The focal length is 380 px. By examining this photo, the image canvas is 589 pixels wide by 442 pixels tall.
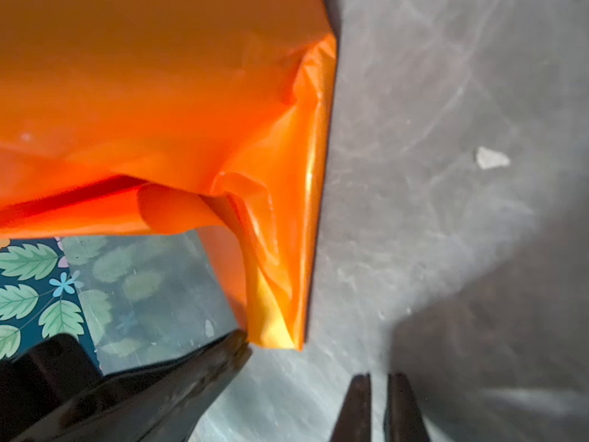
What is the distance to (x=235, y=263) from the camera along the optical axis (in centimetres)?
14.8

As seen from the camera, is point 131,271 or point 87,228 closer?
point 87,228

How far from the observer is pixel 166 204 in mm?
118

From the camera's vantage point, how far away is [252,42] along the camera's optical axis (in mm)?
74

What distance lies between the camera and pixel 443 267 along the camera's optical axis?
7.7cm

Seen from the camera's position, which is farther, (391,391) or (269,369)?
(269,369)

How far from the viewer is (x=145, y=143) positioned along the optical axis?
85 millimetres

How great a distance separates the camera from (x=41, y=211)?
0.373 feet

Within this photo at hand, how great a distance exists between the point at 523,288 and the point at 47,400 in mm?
186

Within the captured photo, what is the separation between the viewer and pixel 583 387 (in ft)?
0.196

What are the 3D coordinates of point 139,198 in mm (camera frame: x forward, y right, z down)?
(111, -39, -7)

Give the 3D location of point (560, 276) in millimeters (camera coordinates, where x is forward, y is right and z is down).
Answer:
(57, 44, 9)

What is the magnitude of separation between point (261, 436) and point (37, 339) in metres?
0.601

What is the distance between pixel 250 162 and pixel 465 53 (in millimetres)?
65

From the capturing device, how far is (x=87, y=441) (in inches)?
5.16

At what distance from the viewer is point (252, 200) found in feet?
0.387

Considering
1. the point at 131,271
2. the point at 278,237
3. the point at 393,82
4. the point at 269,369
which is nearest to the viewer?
the point at 393,82

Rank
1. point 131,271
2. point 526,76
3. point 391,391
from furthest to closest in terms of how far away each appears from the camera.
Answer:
point 131,271 → point 391,391 → point 526,76

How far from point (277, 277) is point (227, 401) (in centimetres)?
11.9

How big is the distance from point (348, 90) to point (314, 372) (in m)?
0.092

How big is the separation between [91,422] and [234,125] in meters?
0.096

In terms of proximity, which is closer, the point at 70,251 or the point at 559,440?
the point at 559,440

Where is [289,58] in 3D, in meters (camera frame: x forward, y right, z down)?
(0.080, -0.001, -0.033)
